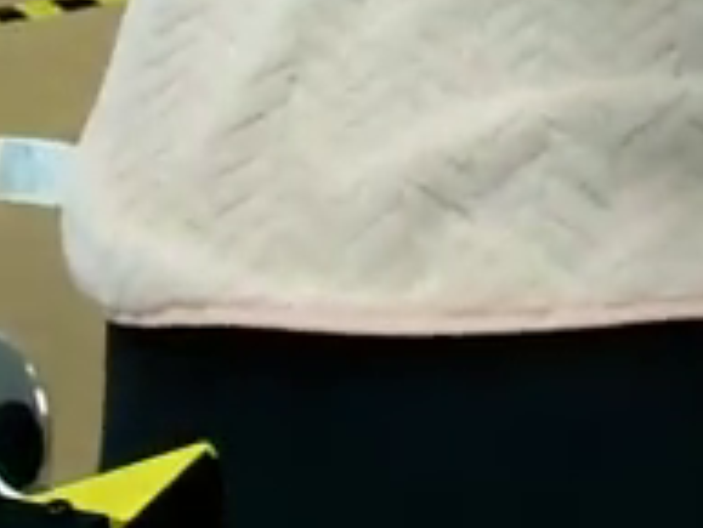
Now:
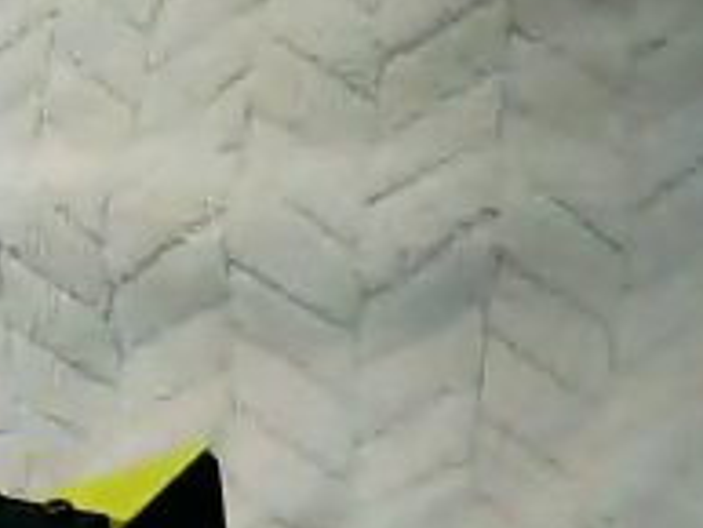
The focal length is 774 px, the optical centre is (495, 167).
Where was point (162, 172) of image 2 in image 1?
[637, 89]
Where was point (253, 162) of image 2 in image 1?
[687, 83]
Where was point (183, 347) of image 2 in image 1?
[659, 177]
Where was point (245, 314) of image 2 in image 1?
[693, 158]
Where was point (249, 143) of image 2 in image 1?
[683, 75]
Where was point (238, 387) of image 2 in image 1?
[692, 196]
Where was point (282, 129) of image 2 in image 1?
[699, 68]
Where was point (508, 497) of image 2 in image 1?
out of view
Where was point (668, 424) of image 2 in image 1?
out of view
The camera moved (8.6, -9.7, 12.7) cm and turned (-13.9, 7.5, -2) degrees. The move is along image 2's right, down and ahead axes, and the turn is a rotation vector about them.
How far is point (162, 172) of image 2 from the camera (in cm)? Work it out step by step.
Same point in image 1: (637, 89)
Lens distortion: too large to triangulate
Depth ≈ 14.6 cm
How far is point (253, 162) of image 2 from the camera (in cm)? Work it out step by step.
Same point in image 1: (687, 83)
Lens distortion: too large to triangulate
Depth ≈ 14.8 cm
